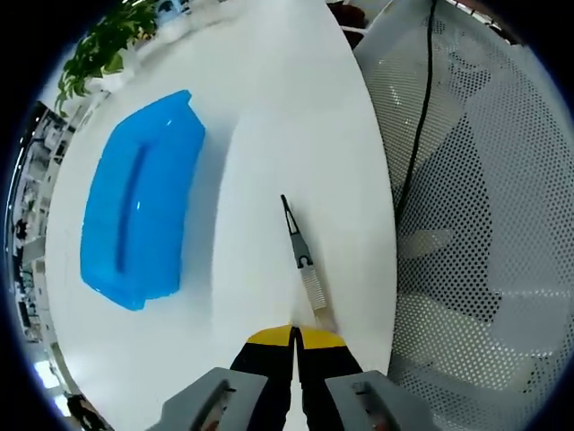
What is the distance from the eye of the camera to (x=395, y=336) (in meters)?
0.13

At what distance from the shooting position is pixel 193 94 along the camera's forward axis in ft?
0.55

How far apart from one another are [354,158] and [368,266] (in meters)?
0.09

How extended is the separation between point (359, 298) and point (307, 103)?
0.581ft

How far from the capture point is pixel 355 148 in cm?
14.1

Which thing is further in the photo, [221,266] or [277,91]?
[277,91]

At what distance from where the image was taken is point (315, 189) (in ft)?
0.45

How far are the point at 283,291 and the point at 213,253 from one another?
0.06 metres

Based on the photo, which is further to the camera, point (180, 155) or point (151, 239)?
point (180, 155)

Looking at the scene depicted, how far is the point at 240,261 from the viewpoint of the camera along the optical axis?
0.13 metres

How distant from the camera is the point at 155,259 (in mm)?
102

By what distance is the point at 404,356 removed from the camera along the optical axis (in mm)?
115

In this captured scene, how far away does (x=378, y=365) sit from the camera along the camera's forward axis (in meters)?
0.12

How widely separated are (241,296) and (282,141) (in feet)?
0.42

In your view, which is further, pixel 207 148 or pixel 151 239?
pixel 207 148

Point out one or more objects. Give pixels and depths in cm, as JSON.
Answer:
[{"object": "tweezers", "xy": [300, 257], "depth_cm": 12.5}, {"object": "desk", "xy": [269, 107], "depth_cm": 15.2}]

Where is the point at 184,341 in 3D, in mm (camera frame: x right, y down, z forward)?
(-102, 97, 128)

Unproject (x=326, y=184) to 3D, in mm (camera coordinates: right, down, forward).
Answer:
(22, -37, 138)
